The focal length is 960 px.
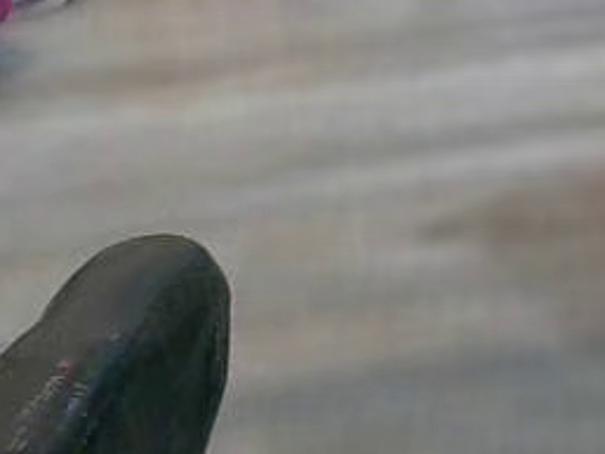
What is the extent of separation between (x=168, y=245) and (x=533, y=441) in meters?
0.112

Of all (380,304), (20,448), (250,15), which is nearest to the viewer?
(20,448)

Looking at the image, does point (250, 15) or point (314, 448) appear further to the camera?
point (250, 15)

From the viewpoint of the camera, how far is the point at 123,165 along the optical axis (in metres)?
0.326

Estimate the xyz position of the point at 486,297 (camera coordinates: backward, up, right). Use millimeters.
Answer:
(-232, -17, 45)

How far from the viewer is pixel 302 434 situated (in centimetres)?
19.6

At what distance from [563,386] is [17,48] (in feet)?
1.075

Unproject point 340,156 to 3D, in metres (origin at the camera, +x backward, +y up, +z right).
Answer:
(-0.316, 0.023, 0.013)

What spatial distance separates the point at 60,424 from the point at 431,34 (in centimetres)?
37.8

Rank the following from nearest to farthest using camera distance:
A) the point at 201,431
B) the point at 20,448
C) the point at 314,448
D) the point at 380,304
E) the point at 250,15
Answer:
the point at 20,448 < the point at 201,431 < the point at 314,448 < the point at 380,304 < the point at 250,15

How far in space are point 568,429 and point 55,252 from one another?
15.3 cm

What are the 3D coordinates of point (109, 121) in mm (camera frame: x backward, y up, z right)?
(-362, 38, -67)

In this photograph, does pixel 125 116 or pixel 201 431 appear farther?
pixel 125 116

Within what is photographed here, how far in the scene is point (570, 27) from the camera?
1.379 feet

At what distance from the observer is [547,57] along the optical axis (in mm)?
386

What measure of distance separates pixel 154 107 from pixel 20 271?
11.7cm

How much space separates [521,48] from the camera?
0.401m

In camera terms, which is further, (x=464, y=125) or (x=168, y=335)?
(x=464, y=125)

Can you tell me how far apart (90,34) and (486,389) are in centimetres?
31.6

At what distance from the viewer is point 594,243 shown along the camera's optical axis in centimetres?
25.0

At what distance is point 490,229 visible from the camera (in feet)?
0.860

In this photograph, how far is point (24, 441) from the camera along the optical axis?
68 millimetres

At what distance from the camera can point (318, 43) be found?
0.427 m
